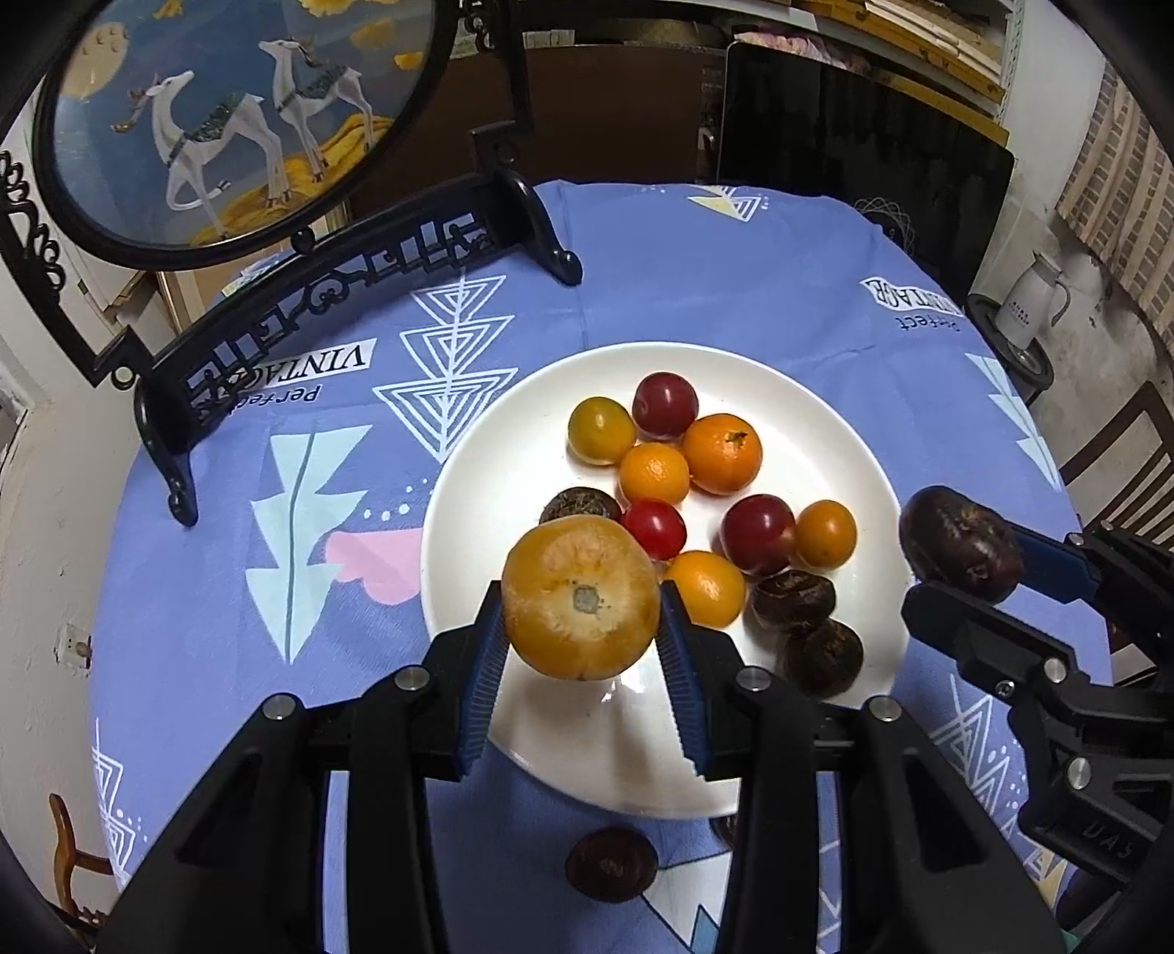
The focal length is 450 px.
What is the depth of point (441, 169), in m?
0.808
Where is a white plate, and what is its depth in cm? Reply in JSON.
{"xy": [605, 743], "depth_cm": 17.8}
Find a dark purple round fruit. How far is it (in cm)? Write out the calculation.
Position in the image: (666, 398)
Opposite edges: (643, 431), (685, 380)
Size in the image = sqrt((685 - 643)^2 + (431 - 380)^2) = 66 px
Real size: about 3.7 cm
Distance = focal length * real size / size in the image = 450 * 3.7 / 66 = 25.2 cm
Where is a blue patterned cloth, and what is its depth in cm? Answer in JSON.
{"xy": [291, 588], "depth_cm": 22.7}
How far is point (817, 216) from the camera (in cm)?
42.6
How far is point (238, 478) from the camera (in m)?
0.266
